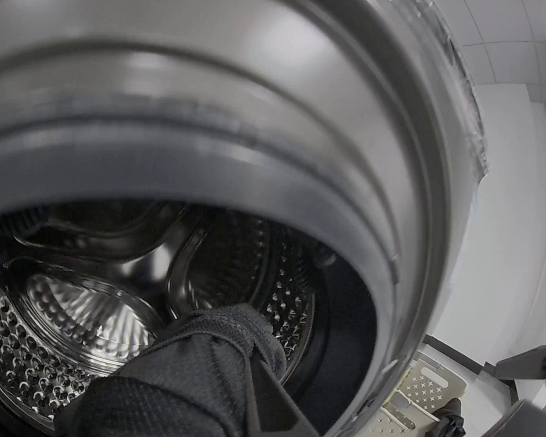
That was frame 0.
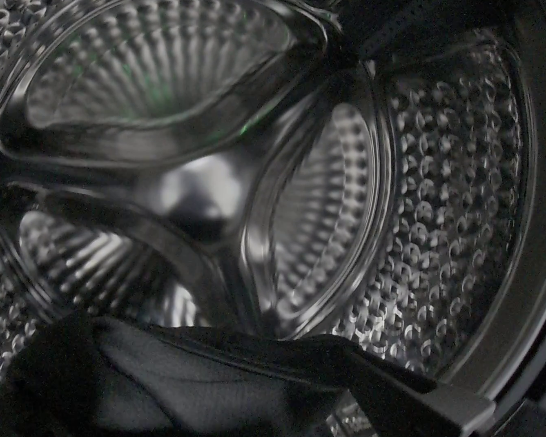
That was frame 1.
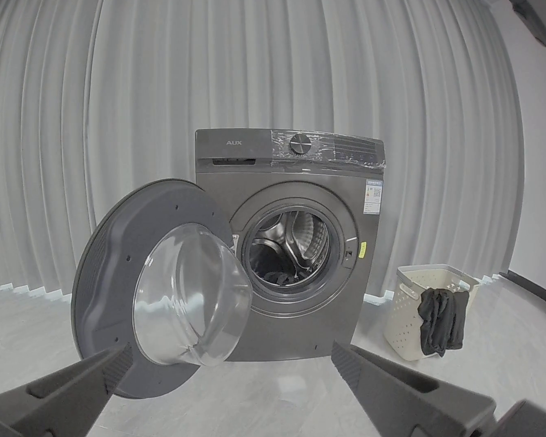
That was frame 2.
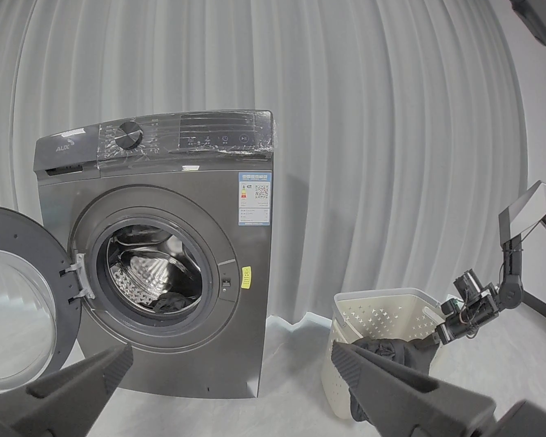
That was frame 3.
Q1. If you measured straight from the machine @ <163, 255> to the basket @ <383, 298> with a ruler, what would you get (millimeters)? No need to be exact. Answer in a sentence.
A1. It's about 824 millimetres.

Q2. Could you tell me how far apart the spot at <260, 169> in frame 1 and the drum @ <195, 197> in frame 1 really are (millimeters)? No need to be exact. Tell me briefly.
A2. Around 63 millimetres.

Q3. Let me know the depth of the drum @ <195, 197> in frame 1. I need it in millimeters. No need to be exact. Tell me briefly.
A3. About 174 millimetres.

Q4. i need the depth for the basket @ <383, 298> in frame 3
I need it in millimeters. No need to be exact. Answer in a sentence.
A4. Its depth is about 706 millimetres.

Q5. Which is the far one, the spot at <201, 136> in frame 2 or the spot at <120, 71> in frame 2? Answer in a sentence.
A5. The spot at <120, 71> in frame 2 lies farther out.

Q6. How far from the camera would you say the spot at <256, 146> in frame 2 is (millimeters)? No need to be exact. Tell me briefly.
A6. Maybe 588 millimetres.

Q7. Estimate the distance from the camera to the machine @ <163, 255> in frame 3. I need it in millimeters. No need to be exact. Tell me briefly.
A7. Around 718 millimetres.

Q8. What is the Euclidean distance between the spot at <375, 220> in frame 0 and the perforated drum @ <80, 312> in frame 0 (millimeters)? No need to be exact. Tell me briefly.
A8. roughly 418 millimetres

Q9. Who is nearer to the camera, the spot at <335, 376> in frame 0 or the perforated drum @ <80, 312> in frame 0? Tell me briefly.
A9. the spot at <335, 376> in frame 0

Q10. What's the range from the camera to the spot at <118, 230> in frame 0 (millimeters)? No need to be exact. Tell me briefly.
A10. 260 millimetres or so.

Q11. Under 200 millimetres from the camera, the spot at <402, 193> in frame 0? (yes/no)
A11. Yes

